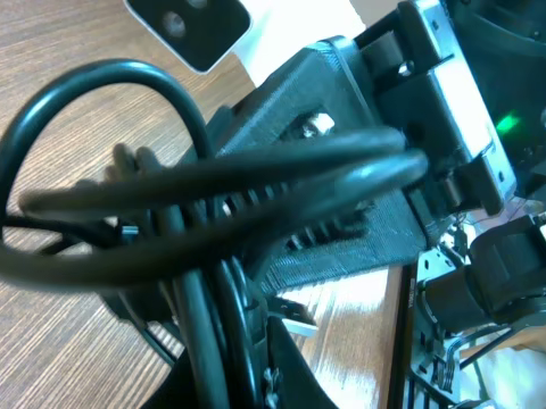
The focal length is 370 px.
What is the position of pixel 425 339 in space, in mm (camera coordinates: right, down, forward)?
(161, 143, 402)

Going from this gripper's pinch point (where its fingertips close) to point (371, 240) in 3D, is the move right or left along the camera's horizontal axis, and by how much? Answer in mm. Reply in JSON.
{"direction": "right", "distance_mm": 36}

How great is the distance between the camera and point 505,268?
34.7 cm

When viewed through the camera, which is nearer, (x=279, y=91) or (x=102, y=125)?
(x=279, y=91)

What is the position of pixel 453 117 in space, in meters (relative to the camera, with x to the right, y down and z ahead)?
(0.050, -0.025, 0.107)

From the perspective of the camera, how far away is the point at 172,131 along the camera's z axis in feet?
1.286

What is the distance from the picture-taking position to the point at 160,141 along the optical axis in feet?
1.229

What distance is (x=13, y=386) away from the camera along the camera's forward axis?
0.207m

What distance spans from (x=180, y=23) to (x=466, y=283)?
37.4 centimetres

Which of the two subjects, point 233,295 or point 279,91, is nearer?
point 233,295

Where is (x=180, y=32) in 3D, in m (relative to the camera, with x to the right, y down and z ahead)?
(-0.035, -0.065, 0.136)

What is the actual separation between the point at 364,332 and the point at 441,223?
30.7cm

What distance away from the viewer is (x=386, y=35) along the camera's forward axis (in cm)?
10.6

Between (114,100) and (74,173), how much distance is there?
0.347 feet

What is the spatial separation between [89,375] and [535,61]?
0.288 metres

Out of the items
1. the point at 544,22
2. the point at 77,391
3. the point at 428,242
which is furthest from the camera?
the point at 77,391

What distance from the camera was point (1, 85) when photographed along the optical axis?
12.00 inches

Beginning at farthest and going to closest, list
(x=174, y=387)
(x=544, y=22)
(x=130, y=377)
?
1. (x=130, y=377)
2. (x=544, y=22)
3. (x=174, y=387)

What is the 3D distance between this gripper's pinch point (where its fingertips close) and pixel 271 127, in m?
0.054

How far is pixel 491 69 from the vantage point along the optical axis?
0.143 metres

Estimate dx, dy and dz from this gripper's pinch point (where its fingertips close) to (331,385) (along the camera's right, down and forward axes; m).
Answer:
(0.061, 0.130, 0.241)

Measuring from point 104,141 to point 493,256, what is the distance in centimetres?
37.9

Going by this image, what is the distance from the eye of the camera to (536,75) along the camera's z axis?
5.71 inches

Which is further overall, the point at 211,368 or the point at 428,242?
the point at 428,242

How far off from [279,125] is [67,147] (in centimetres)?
28.3

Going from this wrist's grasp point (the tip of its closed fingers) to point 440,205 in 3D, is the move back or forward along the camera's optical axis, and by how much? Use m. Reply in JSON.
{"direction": "forward", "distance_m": 0.022}

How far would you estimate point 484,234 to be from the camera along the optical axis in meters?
0.373
